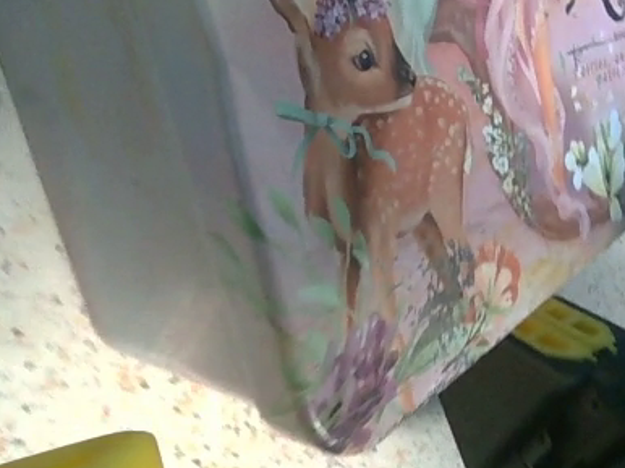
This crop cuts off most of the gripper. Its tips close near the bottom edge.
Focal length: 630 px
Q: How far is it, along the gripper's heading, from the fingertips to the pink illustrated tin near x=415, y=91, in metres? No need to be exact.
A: 0.05
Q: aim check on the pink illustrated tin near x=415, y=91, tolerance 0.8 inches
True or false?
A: false
